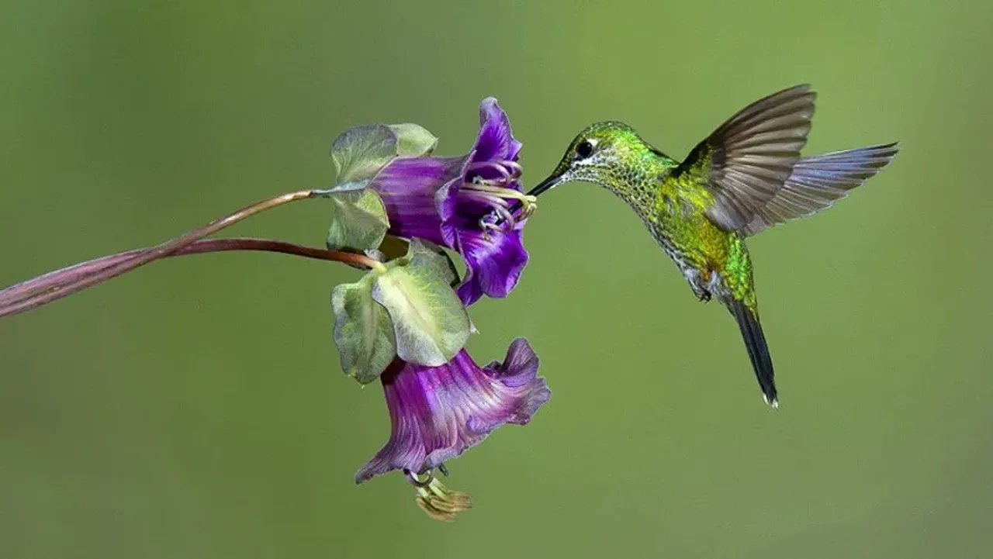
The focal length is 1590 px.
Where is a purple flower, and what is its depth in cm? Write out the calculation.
Position in the image: (465, 205)
Edge pixels: (448, 157), (502, 296)
Apparent size = √((502 − 448)² + (296 − 157)²) = 149 px
Actual size ≈ 4.4 cm
Depth = focal length × actual size / apparent size = 1590 × 4.4 / 149 = 47.0 cm
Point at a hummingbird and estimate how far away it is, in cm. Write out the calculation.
Position in the image: (722, 194)
Edge pixels: (531, 191), (886, 165)
Apparent size = √((886 − 531)² + (191 − 165)²) = 356 px
Actual size ≈ 14.2 cm
Depth = focal length × actual size / apparent size = 1590 × 14.2 / 356 = 63.4 cm
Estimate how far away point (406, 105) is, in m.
0.90
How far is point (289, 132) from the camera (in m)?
0.90
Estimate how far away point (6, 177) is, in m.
0.87
